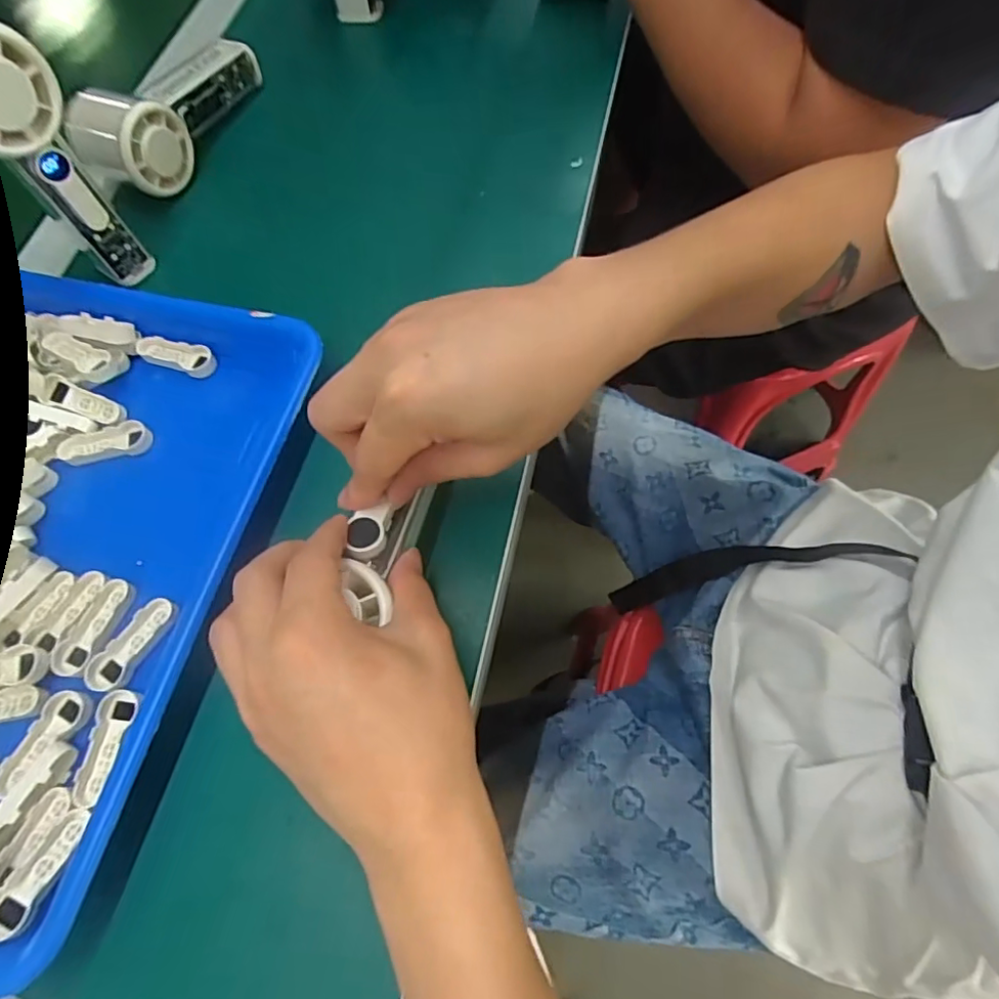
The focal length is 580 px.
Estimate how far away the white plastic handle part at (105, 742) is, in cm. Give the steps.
Endpoints: (126, 689), (78, 808)
Physical size ≈ 6.0 cm
Size in the image = √((126 − 78)² + (808 − 689)²) = 128 px
Depth = focal length × physical size / size in the image = 580 × 6.0 / 128 = 27.2 cm
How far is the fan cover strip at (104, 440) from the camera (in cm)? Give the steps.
Endpoints: (55, 454), (152, 434)
Physical size ≈ 5.8 cm
Size in the image = √((152 − 55)² + (454 − 434)²) = 99 px
Depth = focal length × physical size / size in the image = 580 × 5.8 / 99 = 34.0 cm
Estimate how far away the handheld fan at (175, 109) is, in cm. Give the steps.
Endpoints: (71, 150), (263, 79)
Physical size ≈ 15.3 cm
Size in the image = √((263 − 71)² + (150 − 79)²) = 205 px
Depth = focal length × physical size / size in the image = 580 × 15.3 / 205 = 43.3 cm
